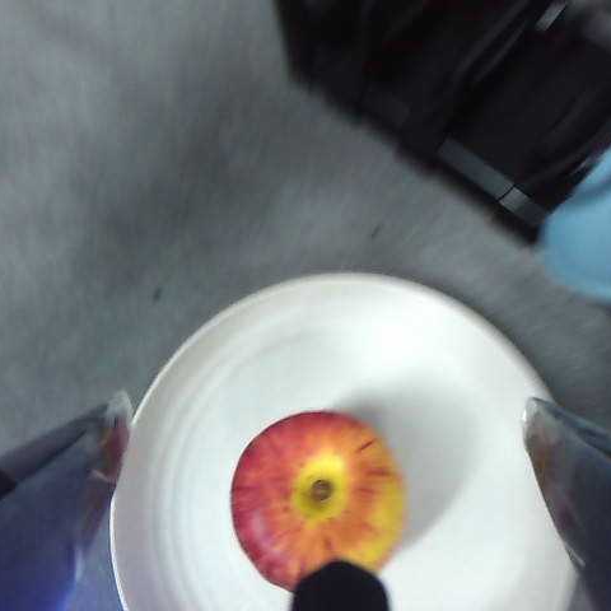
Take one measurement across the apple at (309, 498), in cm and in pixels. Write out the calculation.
Real span ≈ 6.3 cm
Edge pixels: (233, 516), (400, 477)
Span in pixels = √((400 − 233)² + (516 − 477)²) = 171 px
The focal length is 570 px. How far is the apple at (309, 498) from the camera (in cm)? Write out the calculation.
Depth = focal length × real span / span in pixels = 570 × 6.3 / 171 = 21.0 cm
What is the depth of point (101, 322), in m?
0.307
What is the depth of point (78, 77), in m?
0.353
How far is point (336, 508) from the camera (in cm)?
20.6
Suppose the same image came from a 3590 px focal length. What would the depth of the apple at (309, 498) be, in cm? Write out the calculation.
Depth = focal length × real span / span in pixels = 3590 × 6.3 / 171 = 132.3 cm
